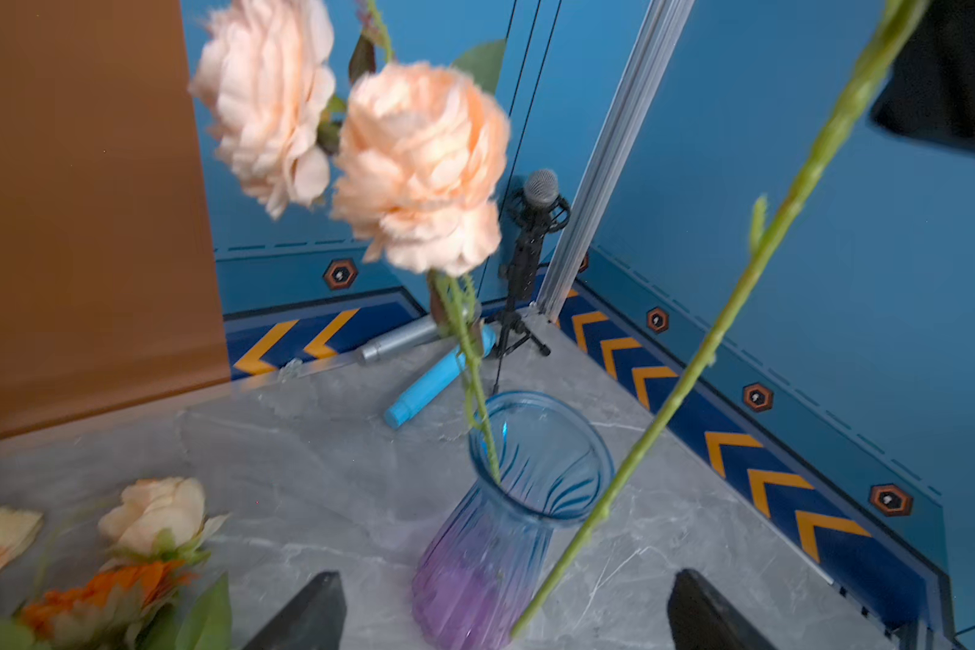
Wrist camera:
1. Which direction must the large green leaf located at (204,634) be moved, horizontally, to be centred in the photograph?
right
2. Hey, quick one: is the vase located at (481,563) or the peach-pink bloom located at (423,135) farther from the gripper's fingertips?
the vase
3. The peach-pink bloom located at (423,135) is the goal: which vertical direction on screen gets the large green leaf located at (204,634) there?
up
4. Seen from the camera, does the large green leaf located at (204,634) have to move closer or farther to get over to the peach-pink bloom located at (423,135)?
closer
